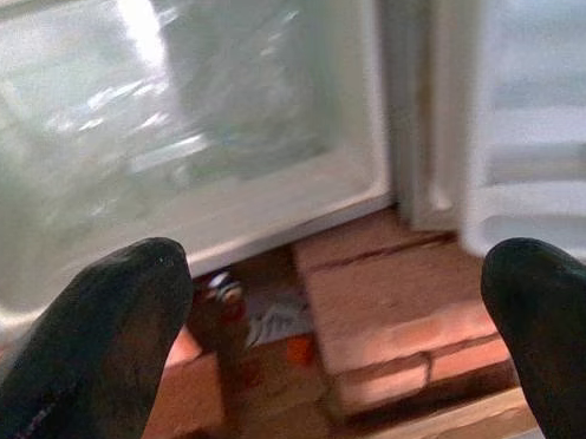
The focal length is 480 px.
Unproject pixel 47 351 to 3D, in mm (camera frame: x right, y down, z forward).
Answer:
(-31, 17, 61)

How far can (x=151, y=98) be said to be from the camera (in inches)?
18.02

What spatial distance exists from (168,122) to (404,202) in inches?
9.46

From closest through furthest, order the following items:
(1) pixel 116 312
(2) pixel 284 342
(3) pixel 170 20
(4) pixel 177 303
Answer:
(1) pixel 116 312 → (4) pixel 177 303 → (3) pixel 170 20 → (2) pixel 284 342

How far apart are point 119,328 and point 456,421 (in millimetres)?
487

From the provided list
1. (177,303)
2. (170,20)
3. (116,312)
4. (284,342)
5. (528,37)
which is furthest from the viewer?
(284,342)

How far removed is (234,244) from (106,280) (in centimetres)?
39.2

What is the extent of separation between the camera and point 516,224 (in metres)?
0.314

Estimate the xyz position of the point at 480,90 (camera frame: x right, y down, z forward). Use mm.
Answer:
(104, -72, 265)

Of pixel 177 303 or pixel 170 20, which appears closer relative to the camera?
pixel 177 303

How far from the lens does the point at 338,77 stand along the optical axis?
0.457m

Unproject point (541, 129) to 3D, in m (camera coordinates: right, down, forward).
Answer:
(0.146, -0.053, 0.279)

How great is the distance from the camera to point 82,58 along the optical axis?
0.423 metres

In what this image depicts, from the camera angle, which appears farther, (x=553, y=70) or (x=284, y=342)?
(x=284, y=342)

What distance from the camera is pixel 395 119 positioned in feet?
1.318

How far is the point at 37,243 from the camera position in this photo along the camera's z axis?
49.2 cm

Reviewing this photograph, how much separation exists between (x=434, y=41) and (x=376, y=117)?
0.103m

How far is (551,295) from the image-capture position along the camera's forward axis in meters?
0.077

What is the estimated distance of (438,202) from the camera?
424 millimetres

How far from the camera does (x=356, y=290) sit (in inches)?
17.60

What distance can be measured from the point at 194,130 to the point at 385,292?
0.805 feet

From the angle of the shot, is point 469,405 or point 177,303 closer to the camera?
point 177,303

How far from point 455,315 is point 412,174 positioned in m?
0.132
